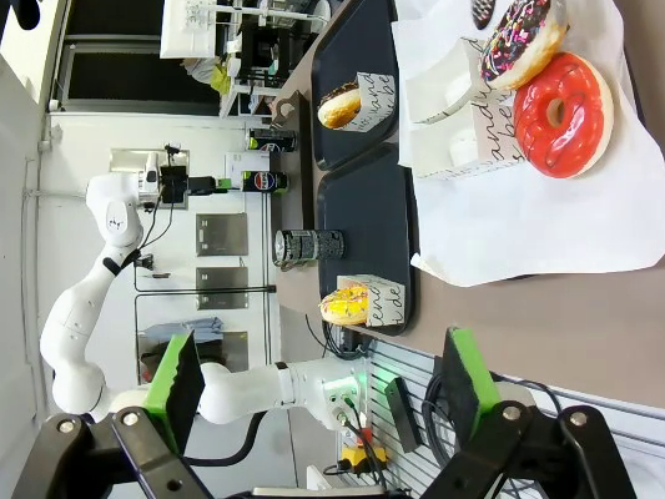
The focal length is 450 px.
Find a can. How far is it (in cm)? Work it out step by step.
Location: (266, 140)
Edge pixels: (246, 140), (296, 140)
Apparent size = 296 − 246 = 50 px
Physical size ≈ 11.5 cm
Distance from the camera = focal length × physical size / apparent size = 450 × 11.5 / 50 = 103.5 cm
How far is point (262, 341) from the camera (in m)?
3.621
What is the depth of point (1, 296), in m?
2.461
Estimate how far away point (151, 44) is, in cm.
365.4
